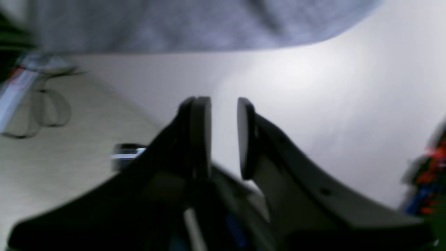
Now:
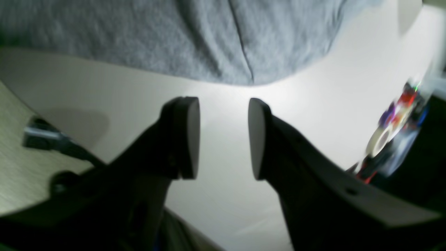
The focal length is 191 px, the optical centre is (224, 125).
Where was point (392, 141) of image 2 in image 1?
out of view
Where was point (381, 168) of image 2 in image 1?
out of view
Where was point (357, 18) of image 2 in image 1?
out of view
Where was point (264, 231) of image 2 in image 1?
hidden
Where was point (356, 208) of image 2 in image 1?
on the gripper
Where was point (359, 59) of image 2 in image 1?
out of view
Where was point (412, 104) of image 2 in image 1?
out of view
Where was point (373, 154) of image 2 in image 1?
out of view
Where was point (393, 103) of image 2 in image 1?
out of view
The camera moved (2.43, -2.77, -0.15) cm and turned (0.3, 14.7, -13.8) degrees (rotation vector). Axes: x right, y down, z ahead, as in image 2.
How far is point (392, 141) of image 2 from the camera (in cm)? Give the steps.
Same point in image 1: out of view, so can't triangulate
Estimated depth: about 73.8 cm
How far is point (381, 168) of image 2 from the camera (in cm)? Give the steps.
Same point in image 1: out of view, so can't triangulate
Estimated depth: about 76.1 cm
